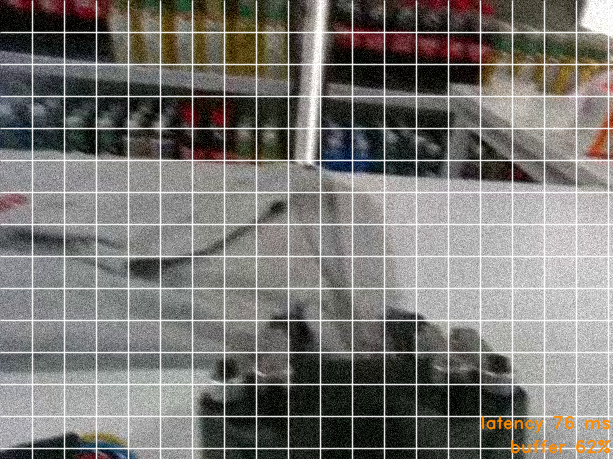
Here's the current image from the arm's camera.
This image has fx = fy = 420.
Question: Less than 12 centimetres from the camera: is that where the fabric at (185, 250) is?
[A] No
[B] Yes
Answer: A

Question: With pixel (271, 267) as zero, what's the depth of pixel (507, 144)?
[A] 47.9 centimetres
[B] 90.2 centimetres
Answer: A

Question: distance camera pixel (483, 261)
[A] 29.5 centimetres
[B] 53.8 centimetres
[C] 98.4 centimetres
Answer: A

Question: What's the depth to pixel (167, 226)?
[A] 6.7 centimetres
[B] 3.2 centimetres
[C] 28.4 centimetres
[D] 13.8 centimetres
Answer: C

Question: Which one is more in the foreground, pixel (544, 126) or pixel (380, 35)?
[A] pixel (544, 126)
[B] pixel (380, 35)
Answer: A

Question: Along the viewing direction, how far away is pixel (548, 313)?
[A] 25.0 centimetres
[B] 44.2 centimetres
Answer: A

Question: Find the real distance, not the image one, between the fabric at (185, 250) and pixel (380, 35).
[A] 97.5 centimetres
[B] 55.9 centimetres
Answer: A

